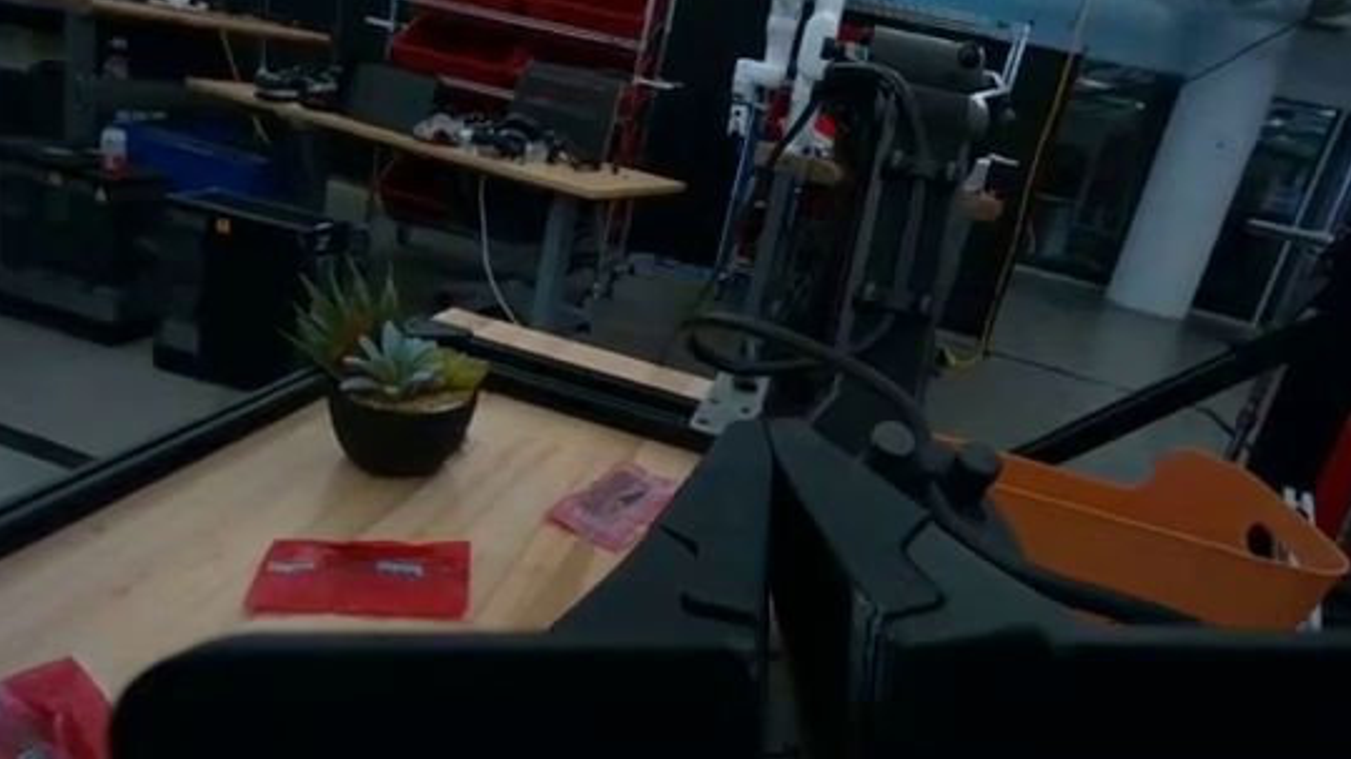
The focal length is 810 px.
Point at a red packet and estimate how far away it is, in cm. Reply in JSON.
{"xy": [359, 577], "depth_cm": 44.8}
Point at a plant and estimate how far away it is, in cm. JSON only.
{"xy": [394, 374], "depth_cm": 51.8}
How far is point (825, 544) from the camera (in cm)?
7.2
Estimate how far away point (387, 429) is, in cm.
52.9
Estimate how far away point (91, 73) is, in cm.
280.1
